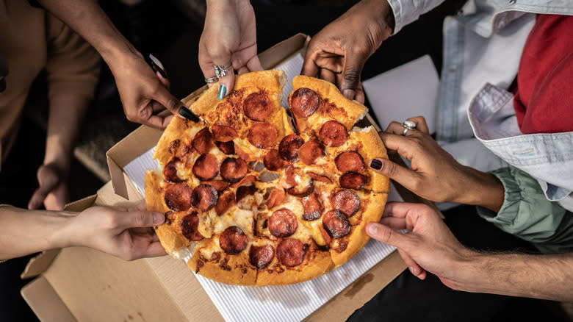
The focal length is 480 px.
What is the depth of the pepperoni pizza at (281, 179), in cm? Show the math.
Endpoints: (145, 177), (389, 179)
True size ≈ 31.2 cm
Size in pixels = √((389 − 145)² + (179 − 177)²) = 244 px
Depth = focal length × true size ÷ size in pixels = 480 × 31.2 ÷ 244 = 61.4 cm
